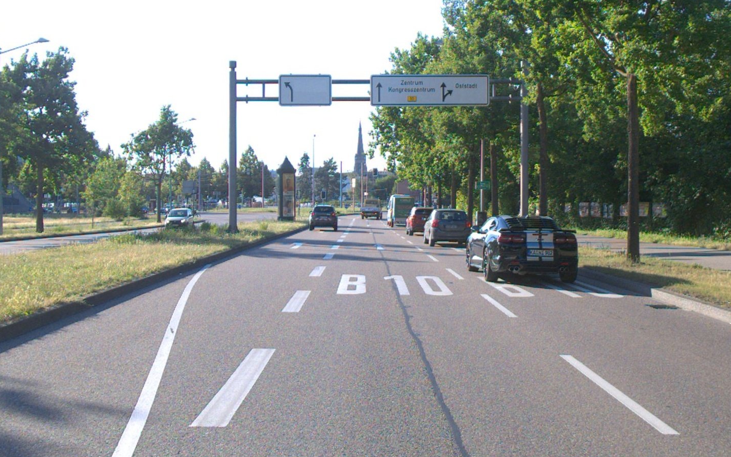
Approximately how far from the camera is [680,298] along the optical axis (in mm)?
13343

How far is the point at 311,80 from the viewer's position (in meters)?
34.5

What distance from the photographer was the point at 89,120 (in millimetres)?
50344

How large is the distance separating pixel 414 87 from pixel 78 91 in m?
26.5

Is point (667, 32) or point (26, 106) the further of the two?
point (26, 106)

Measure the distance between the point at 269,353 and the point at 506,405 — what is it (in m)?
2.93

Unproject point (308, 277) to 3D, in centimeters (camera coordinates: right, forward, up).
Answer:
(-119, 1719, -96)

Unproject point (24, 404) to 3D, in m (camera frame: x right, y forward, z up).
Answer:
(-2.55, 6.26, -1.25)

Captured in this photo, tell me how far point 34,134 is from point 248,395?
4835cm

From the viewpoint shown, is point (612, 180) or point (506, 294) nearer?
point (506, 294)

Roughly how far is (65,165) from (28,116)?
358 cm

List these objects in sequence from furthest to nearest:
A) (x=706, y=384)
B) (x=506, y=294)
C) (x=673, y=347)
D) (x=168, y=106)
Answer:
(x=168, y=106) → (x=506, y=294) → (x=673, y=347) → (x=706, y=384)

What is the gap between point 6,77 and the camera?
49.9 metres

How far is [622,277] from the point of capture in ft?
53.6

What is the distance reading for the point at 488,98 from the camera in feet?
113

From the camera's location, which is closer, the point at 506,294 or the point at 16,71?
the point at 506,294

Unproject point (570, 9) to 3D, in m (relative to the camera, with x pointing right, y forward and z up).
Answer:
(5.07, 20.15, 5.17)

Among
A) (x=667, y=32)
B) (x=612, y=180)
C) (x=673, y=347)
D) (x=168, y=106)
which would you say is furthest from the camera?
(x=168, y=106)

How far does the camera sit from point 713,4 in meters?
17.0

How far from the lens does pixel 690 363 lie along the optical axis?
8.15 m

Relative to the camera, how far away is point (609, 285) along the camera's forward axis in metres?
16.1

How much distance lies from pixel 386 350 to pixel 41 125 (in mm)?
44117

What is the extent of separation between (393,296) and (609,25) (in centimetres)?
822
